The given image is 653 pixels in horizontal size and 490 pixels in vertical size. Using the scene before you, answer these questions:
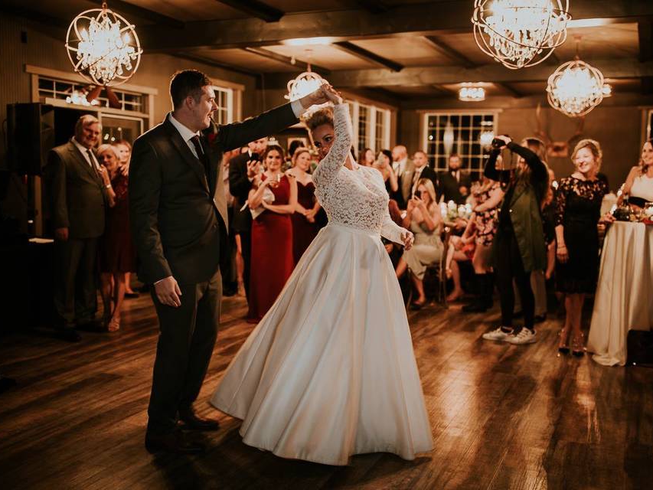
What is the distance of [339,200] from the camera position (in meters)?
3.04

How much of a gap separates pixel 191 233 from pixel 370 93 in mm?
12237

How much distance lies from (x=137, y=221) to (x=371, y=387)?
1.22 m

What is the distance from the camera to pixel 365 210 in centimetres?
305

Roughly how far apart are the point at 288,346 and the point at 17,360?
2.48 metres

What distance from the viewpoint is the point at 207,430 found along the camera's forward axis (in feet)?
10.7

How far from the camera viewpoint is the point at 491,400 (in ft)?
12.7

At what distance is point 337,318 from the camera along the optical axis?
2.87 m

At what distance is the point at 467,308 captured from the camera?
21.4 ft

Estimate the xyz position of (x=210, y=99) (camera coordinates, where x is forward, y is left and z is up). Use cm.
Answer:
(286, 49, 62)

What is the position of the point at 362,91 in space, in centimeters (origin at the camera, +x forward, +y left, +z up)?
(1406, -76, 323)

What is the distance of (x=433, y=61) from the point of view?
35.7ft

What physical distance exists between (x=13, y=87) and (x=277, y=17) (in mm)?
2909

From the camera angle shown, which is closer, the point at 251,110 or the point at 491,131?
the point at 251,110

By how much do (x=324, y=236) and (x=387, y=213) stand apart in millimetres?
370

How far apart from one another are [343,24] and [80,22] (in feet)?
9.85

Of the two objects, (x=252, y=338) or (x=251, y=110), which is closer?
(x=252, y=338)

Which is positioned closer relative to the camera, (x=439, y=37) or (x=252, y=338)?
(x=252, y=338)

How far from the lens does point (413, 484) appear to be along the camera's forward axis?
2717 mm

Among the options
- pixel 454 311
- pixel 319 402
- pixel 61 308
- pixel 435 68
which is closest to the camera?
pixel 319 402

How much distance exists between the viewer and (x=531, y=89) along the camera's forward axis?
14.5 metres

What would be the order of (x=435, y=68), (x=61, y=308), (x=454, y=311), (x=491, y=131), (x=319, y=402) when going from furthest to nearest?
(x=491, y=131), (x=435, y=68), (x=454, y=311), (x=61, y=308), (x=319, y=402)

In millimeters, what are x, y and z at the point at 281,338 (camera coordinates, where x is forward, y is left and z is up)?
(2993, 202, -417)
